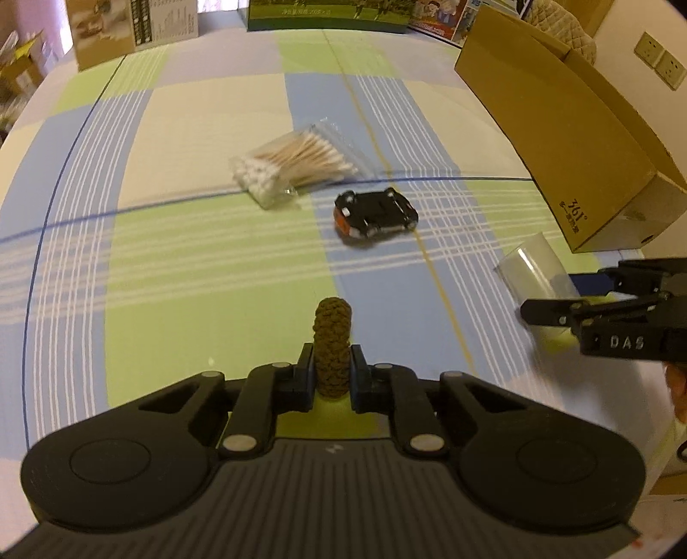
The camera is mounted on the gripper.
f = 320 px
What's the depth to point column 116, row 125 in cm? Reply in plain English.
From where the picture was taken, point column 116, row 125 is about 23.2 cm away.
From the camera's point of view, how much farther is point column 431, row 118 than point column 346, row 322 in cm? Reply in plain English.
Behind point column 346, row 322, at a greater camera distance, sits point column 431, row 118, by 17.5 cm.
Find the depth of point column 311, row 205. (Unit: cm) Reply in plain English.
The estimated depth of point column 311, row 205 from the camera is 22.5 cm.
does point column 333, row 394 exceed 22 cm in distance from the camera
no
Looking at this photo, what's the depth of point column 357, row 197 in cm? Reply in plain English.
The camera sees point column 357, row 197 at a depth of 20.9 cm.
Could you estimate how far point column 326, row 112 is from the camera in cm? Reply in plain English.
The camera sees point column 326, row 112 at a depth of 28.0 cm.
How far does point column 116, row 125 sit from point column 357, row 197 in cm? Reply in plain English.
distance from point column 357, row 197 to point column 116, row 125 is roughly 24.5 cm
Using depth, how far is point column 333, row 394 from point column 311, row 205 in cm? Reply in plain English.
The segment joining point column 333, row 394 and point column 311, row 205 has a length of 13.9 cm.
